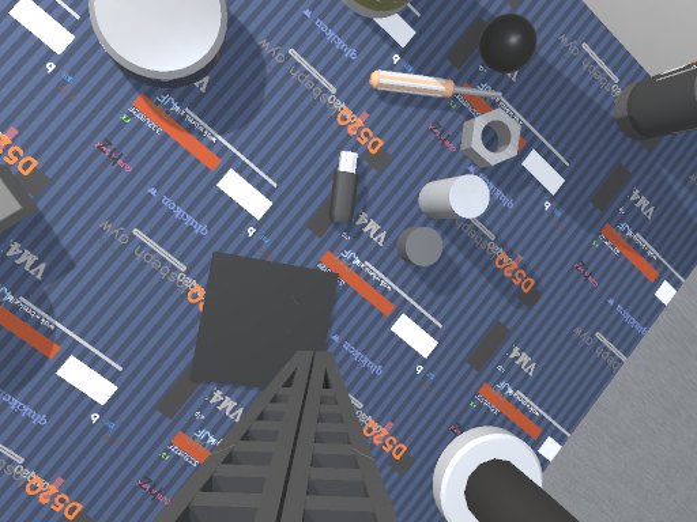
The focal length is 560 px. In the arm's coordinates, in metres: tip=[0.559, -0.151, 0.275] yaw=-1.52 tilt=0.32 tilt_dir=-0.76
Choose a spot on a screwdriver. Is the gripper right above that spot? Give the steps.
Screwdriver: pixel (422, 84)
Spot straight below the gripper: (253, 276)
Offset right in the image ≈ 0.122 m
Offset up in the image ≈ 0.146 m
Image right, in the arm's axes = (cos(yaw), sin(yaw)) = (cos(-1.52), sin(-1.52)) = (0.051, -0.999)
Image up, in the arm's axes = (-sin(yaw), cos(yaw)) = (0.999, 0.051)
Move = offset right * image right + offset up * image up = 0.122 * (0.051, -0.999) + 0.146 * (0.999, 0.051) = (0.152, -0.114) m
Goal = tip + move = (0.559, -0.151) + (0.152, -0.114) = (0.711, -0.265) m
Distance to move = sqrt(0.152^2 + (-0.114)^2) = 0.190 m
Lined up (within 0.02 m)? 0.190 >= 0.02, so no
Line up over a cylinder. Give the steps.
Cylinder: pixel (419, 246)
Spot straight below the gripper: (253, 276)
Offset right in the image ≈ 0.121 m
Offset up in the image ≈ 0.025 m
Image right, in the arm's axes = (cos(yaw), sin(yaw)) = (cos(-1.52), sin(-1.52)) = (0.051, -0.999)
Image up, in the arm's axes = (-sin(yaw), cos(yaw)) = (0.999, 0.051)
Move = offset right * image right + offset up * image up = 0.121 * (0.051, -0.999) + 0.025 * (0.999, 0.051) = (0.031, -0.120) m
Goal = tip + move = (0.559, -0.151) + (0.031, -0.120) = (0.590, -0.271) m
Distance to move = sqrt(0.031^2 + (-0.120)^2) = 0.124 m
Lined up before moving (within 0.02 m)? 0.124 >= 0.02, so no
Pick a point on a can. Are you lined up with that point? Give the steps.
Can: pixel (162, 38)
Spot straight below the gripper: (253, 276)
Offset right in the image ≈ -0.062 m
Offset up in the image ≈ 0.155 m
Image right, in the arm's axes = (cos(yaw), sin(yaw)) = (cos(-1.52), sin(-1.52)) = (0.051, -0.999)
Image up, in the arm's axes = (-sin(yaw), cos(yaw)) = (0.999, 0.051)
Move = offset right * image right + offset up * image up = -0.062 * (0.051, -0.999) + 0.155 * (0.999, 0.051) = (0.152, 0.070) m
Goal = tip + move = (0.559, -0.151) + (0.152, 0.070) = (0.711, -0.081) m
Distance to move = sqrt(0.152^2 + 0.070^2) = 0.167 m
Lined up (within 0.02 m)? 0.167 >= 0.02, so no
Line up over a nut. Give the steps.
Nut: pixel (504, 135)
Spot straight below the gripper: (253, 276)
Offset right in the image ≈ 0.193 m
Offset up in the image ≈ 0.113 m
Image right, in the arm's axes = (cos(yaw), sin(yaw)) = (cos(-1.52), sin(-1.52)) = (0.051, -0.999)
Image up, in the arm's axes = (-sin(yaw), cos(yaw)) = (0.999, 0.051)
Move = offset right * image right + offset up * image up = 0.193 * (0.051, -0.999) + 0.113 * (0.999, 0.051) = (0.123, -0.187) m
Goal = tip + move = (0.559, -0.151) + (0.123, -0.187) = (0.682, -0.338) m
Distance to move = sqrt(0.123^2 + (-0.187)^2) = 0.224 m
Lined up before moving (within 0.02 m)? 0.224 >= 0.02, so no
